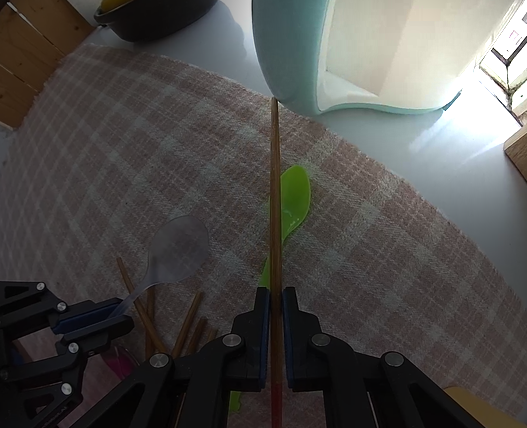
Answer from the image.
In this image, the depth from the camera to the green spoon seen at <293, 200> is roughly 14.0 centimeters.
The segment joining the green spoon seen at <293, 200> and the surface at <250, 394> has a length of 13.5 centimeters.
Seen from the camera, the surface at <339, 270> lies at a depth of 13.5 centimeters.
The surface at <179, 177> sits 16.2 centimeters from the camera.
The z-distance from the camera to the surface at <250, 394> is 12.7 centimeters.
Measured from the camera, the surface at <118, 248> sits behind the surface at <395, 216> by 2.5 centimeters.
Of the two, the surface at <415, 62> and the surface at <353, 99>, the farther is the surface at <353, 99>.
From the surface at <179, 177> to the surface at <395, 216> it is 14.9 centimeters.
